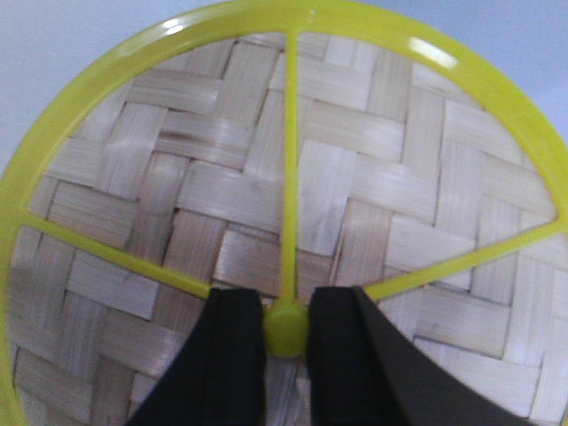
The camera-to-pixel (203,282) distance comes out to 126 millimetres.
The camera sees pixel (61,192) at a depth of 138 millimetres.
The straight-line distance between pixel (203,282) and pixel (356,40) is 98 millimetres.
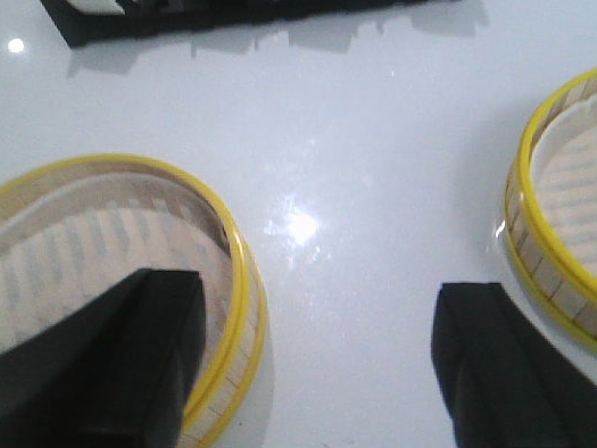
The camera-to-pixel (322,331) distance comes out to 386 millimetres.
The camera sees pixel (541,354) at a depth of 88 millimetres.
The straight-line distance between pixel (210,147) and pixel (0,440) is 421 millimetres.
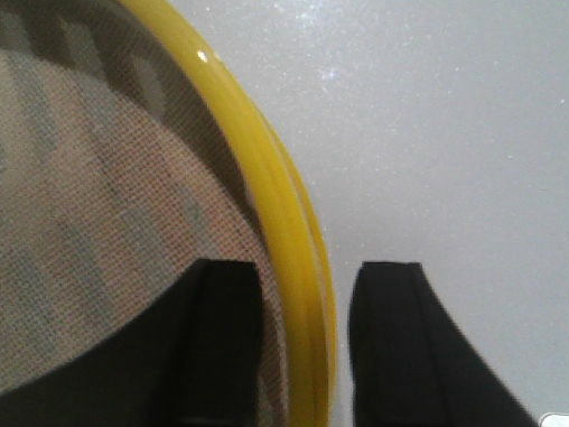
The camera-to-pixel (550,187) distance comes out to 165 millimetres.
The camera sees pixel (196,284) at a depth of 104 millimetres.
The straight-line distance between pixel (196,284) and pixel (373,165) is 85 millimetres.
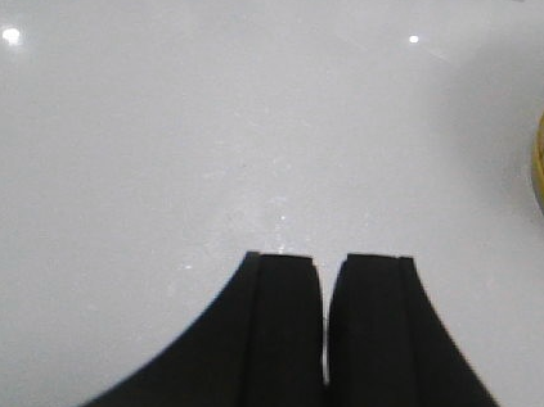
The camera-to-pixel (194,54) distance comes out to 520 millimetres.
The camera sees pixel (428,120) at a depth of 463 millimetres.
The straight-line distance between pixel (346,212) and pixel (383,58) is 167 millimetres.
